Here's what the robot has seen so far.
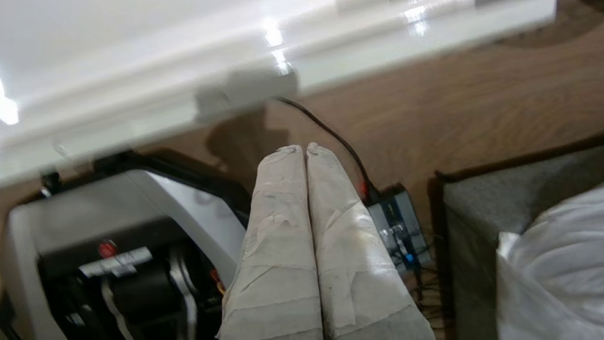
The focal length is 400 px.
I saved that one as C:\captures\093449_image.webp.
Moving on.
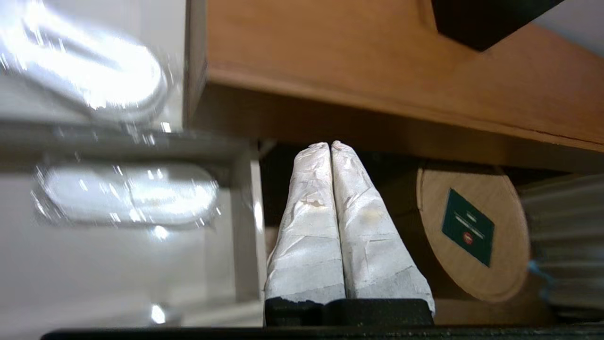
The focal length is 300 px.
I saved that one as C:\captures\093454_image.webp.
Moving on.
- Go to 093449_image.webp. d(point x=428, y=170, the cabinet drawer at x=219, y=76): 78.6 cm
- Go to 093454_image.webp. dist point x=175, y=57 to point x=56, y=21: 12.6 cm
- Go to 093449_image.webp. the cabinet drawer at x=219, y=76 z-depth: 24.6 cm
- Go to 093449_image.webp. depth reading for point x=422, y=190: 96.5 cm
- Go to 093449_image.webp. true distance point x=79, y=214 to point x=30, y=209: 7.9 cm
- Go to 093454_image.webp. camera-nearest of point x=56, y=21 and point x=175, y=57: Point x=56, y=21
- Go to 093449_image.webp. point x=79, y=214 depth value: 61.6 cm
